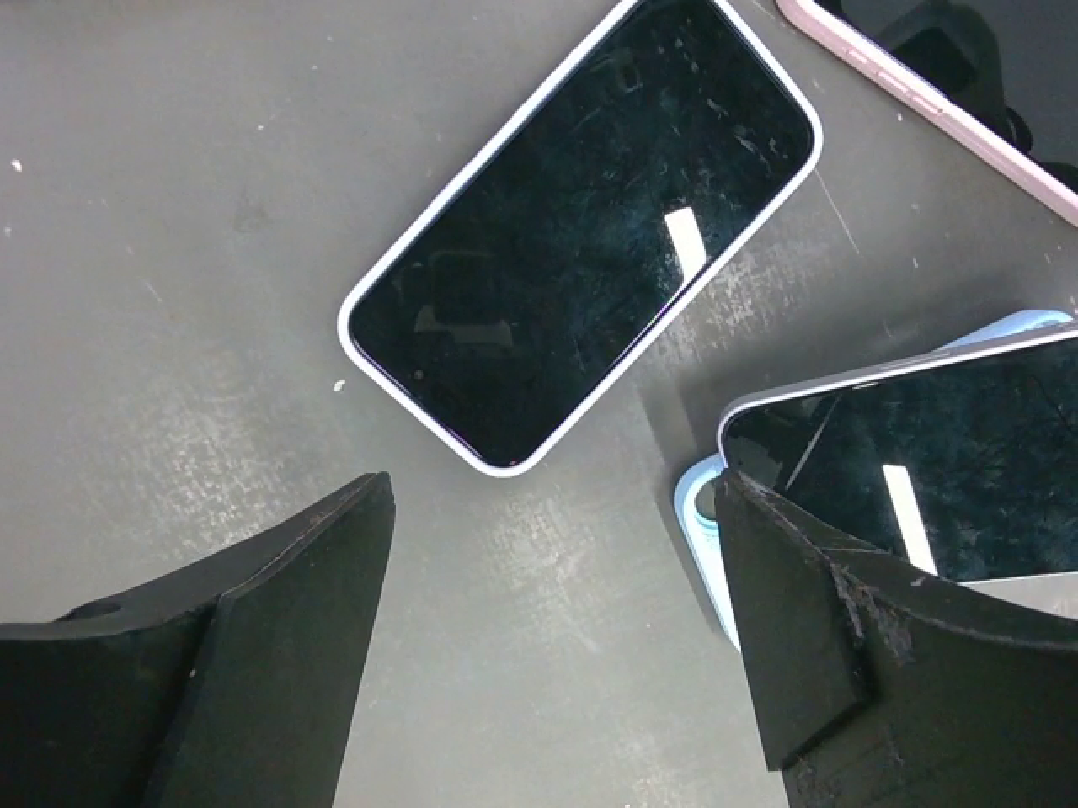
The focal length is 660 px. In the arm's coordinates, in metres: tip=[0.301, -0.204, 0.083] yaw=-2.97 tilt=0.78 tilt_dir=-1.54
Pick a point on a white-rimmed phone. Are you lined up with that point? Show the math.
White-rimmed phone: pixel (581, 229)
Spot straight below the gripper: (528, 449)
Offset right in the image: about 0.016 m
Offset up in the image: about 0.066 m
Image right, in the arm's axes = (cos(yaw), sin(yaw)) = (cos(-2.97), sin(-2.97)) = (-0.985, -0.171)
Image up, in the arm's axes = (-sin(yaw), cos(yaw)) = (0.171, -0.985)
Move = offset right * image right + offset up * image up = 0.016 * (-0.985, -0.171) + 0.066 * (0.171, -0.985) = (-0.004, -0.068) m
Goal = tip + move = (0.301, -0.204) + (-0.004, -0.068) = (0.297, -0.272) m
Length of the move = sqrt((-0.004)^2 + (-0.068)^2) = 0.068 m
Lined up (within 0.02 m)? 0.068 >= 0.02, so no
